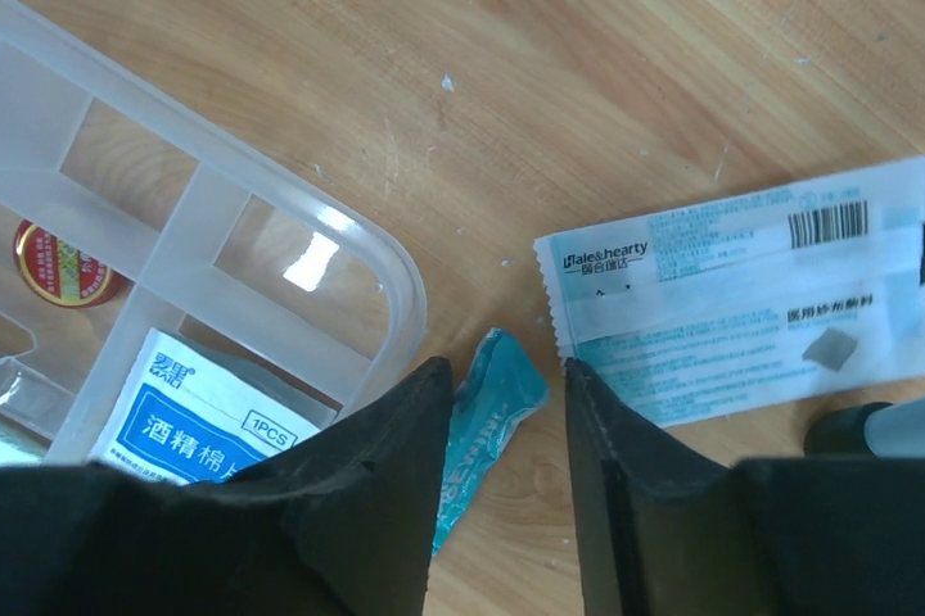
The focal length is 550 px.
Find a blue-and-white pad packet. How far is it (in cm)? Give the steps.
Pixel: (743, 302)
Edges: (738, 197), (779, 402)
Apparent size = sqrt((779 - 738)**2 + (402 - 197)**2) = 209 px
Real size ~ 5.7 cm
Distance = focal length * real size / apparent size = 550 * 5.7 / 209 = 15.0 cm
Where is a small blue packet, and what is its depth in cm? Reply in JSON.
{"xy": [500, 397], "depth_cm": 14.6}
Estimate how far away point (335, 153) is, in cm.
14.0
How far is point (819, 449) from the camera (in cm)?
14.6
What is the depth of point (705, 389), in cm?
15.0
